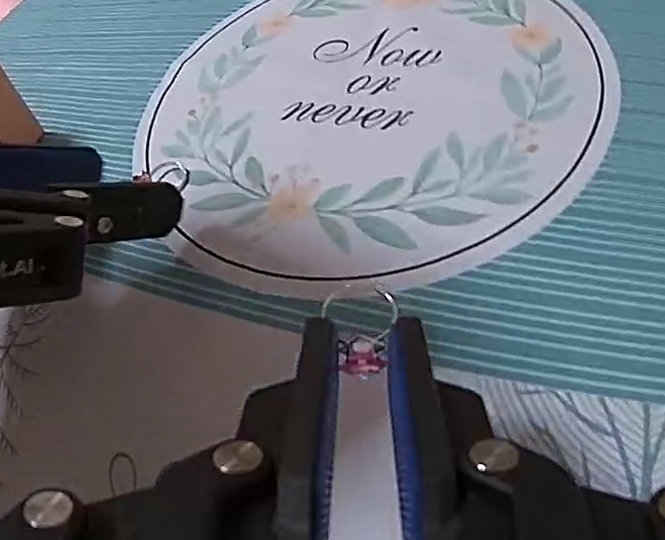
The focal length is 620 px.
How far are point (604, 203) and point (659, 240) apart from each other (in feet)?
0.074

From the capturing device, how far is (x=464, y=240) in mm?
191

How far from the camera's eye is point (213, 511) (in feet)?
0.242

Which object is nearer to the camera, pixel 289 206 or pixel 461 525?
pixel 461 525

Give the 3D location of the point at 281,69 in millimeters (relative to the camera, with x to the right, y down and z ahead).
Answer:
(-23, -89, 264)

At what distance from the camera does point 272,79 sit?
0.261 m

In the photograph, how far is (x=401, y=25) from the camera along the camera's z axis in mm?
262

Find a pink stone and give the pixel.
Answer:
[360,350]

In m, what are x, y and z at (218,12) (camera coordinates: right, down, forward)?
(-0.063, -0.137, 0.309)

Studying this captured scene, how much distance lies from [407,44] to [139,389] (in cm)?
17.7

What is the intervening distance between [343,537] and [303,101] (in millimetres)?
171

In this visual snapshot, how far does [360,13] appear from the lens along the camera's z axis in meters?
0.275

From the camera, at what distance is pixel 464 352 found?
0.557ft

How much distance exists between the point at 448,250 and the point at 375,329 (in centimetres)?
3.5

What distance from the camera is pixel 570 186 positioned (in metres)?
0.191

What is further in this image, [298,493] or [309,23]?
[309,23]

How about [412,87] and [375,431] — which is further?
[412,87]

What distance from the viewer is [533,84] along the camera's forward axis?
0.728 ft
